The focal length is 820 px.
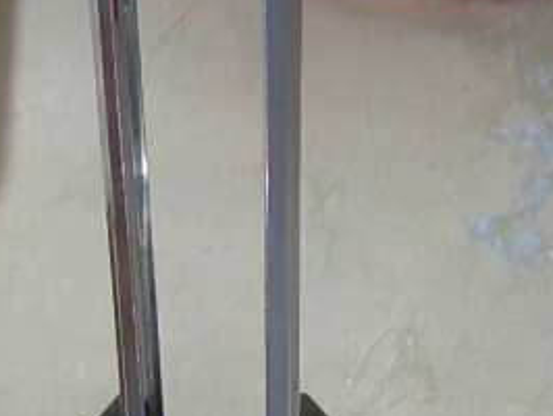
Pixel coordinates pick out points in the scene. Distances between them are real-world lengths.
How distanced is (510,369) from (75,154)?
19.8 centimetres

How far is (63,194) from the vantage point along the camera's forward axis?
34.1 cm

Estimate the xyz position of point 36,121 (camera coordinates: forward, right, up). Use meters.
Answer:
(0.338, -0.099, 0.035)

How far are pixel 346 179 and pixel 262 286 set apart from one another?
2.15 inches

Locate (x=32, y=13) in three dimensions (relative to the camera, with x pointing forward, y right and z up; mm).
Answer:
(331, -98, 77)

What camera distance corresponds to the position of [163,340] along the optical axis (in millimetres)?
346

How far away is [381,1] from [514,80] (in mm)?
57

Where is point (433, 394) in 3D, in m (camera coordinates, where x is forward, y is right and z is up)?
(0.338, 0.065, -0.078)

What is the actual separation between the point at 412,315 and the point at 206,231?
0.297 ft

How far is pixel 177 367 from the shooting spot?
1.138ft

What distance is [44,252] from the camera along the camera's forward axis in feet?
1.134

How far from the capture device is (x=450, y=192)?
12.81 inches

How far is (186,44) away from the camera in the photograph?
327 millimetres

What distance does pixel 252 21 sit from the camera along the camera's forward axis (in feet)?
1.062

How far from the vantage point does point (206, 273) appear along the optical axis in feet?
1.116

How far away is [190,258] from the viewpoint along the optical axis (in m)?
0.340

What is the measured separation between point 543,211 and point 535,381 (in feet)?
0.228
